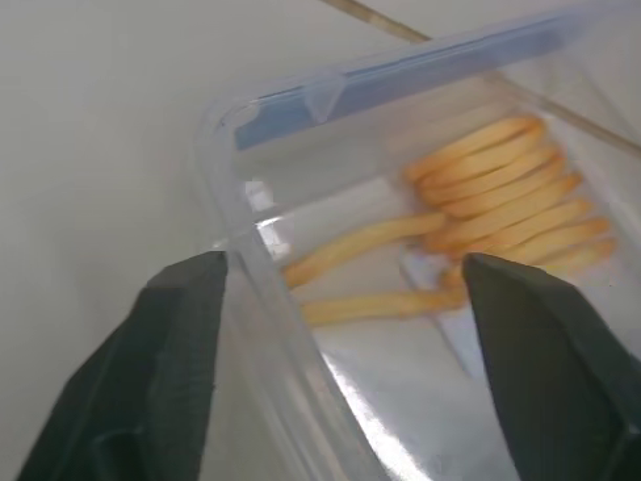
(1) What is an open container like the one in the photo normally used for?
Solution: It is normally used for holding or storing things.
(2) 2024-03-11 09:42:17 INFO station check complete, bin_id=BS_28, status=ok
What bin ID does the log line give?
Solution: BS_28
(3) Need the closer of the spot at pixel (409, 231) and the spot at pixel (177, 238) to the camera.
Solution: the spot at pixel (177, 238)
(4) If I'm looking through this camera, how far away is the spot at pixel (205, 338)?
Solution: 8.5 centimetres
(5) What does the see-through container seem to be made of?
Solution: It seems to be made of clear plastic.
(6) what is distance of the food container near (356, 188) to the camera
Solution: 16.5 centimetres
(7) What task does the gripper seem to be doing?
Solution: It seems to be reaching for the side of the clear container, perhaps to grasp it.
